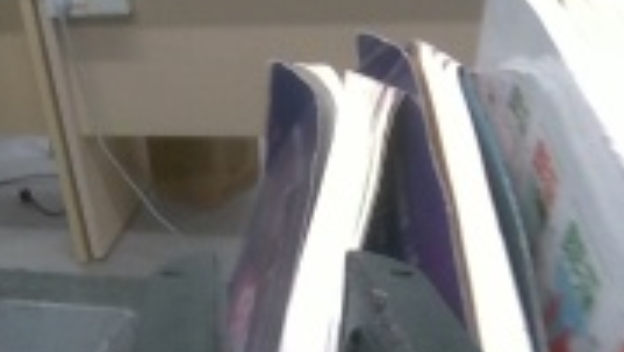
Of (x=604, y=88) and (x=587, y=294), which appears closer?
(x=587, y=294)

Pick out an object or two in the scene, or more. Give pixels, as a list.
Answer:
- purple-covered book (294,193)

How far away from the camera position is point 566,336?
11.8 cm

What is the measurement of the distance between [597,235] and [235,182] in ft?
6.338

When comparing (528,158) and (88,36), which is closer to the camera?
(528,158)

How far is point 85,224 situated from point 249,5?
0.657 meters

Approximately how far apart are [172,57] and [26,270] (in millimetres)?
651

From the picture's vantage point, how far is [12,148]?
2.373 meters

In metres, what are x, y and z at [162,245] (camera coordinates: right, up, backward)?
(-0.369, -0.171, -1.830)

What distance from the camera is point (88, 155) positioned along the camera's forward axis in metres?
1.692

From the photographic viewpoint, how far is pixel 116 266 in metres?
1.749

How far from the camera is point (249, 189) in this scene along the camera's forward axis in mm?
2093

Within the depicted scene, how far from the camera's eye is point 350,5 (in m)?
1.431

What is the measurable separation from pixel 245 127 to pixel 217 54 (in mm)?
162

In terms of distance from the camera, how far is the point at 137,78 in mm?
1557

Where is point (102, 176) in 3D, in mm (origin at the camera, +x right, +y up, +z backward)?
(-496, 1, -1761)

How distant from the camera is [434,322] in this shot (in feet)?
0.282
